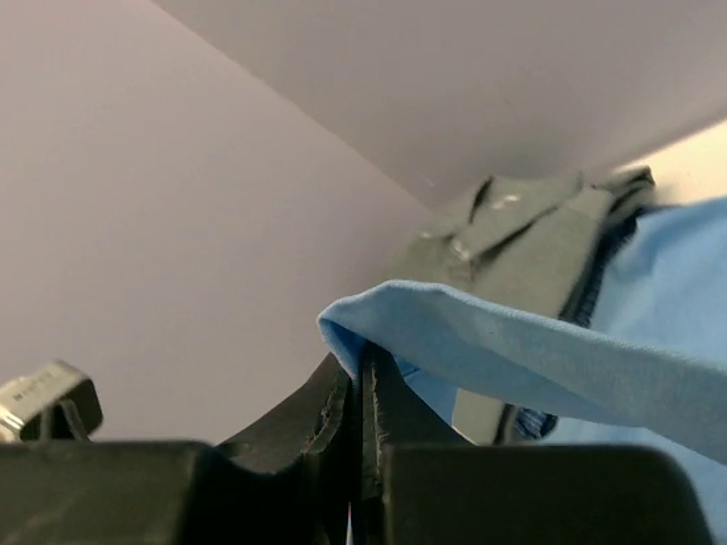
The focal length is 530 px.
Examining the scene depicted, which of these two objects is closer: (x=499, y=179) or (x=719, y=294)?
(x=719, y=294)

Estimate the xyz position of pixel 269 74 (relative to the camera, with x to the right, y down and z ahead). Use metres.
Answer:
(-0.115, -0.244, 0.653)

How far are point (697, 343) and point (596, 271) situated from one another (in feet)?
0.299

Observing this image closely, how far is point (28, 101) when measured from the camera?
550 millimetres

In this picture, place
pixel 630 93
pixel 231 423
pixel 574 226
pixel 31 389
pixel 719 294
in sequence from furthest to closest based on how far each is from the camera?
1. pixel 231 423
2. pixel 630 93
3. pixel 574 226
4. pixel 719 294
5. pixel 31 389

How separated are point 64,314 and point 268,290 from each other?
0.668ft

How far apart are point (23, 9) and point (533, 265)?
0.590 meters

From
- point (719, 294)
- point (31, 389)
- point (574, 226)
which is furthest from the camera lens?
point (574, 226)

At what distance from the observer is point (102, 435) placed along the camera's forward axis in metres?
0.494

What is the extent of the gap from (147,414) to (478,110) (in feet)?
1.498

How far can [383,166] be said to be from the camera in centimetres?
69.8

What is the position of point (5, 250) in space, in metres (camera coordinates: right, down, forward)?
(-0.340, -0.021, 0.505)

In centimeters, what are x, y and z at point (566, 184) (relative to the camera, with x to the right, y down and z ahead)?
(17.1, -7.4, 43.6)

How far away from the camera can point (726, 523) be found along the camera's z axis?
24.0 centimetres

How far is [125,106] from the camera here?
0.591m

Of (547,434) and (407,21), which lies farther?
(407,21)

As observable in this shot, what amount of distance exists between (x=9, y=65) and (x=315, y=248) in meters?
0.370

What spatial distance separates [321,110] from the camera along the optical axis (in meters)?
0.662

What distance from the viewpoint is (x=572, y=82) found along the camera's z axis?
0.475m

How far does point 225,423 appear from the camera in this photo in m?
0.543

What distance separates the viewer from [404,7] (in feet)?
1.607

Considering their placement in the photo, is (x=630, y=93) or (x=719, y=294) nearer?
(x=719, y=294)

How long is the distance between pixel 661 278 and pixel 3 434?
0.390m
